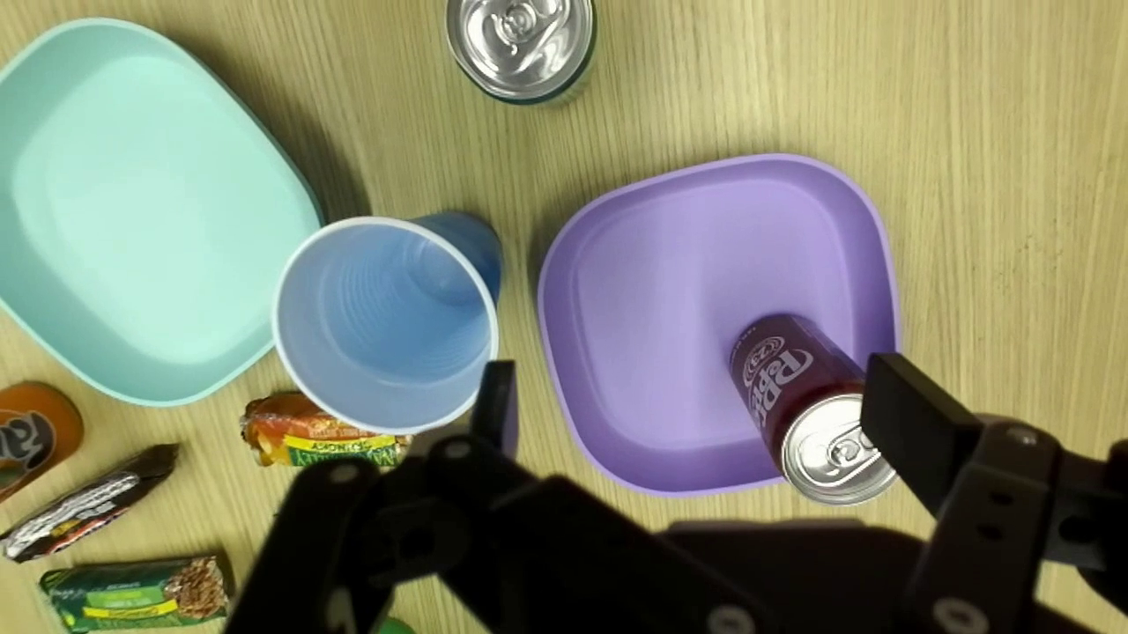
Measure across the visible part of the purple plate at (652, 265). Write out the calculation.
True size ≈ 19.0 cm
Opposite edges: (548, 365), (897, 289)
Size in pixels = √((897 - 548)² + (365 - 289)²) = 357 px
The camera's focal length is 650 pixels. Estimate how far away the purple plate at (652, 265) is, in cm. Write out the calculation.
Depth = focal length · true size / size in pixels = 650 · 19.0 / 357 = 34.6 cm
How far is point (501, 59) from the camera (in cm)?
23.4
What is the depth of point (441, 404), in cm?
27.6
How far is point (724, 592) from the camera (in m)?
0.075
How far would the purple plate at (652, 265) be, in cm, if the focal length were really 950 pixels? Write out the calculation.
Depth = focal length · true size / size in pixels = 950 · 19.0 / 357 = 50.6 cm
